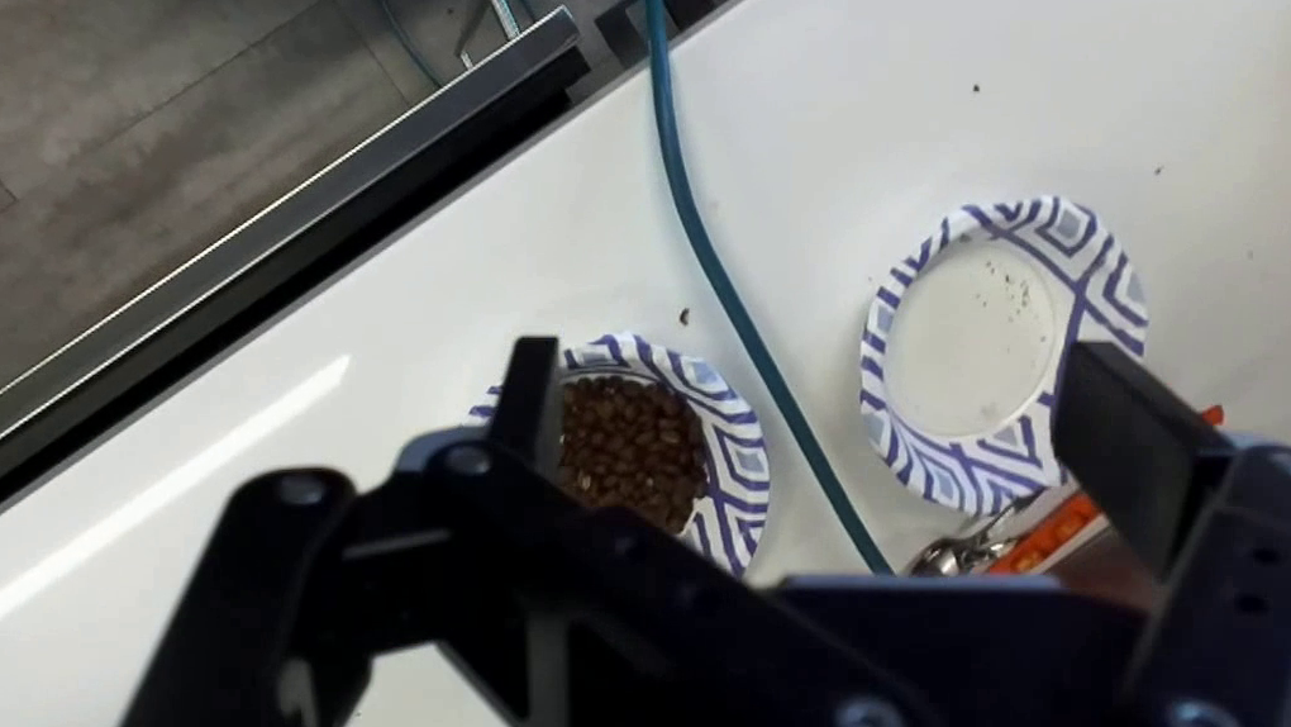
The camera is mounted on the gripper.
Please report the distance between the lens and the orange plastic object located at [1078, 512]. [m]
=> 0.482
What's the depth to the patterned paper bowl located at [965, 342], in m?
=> 0.470
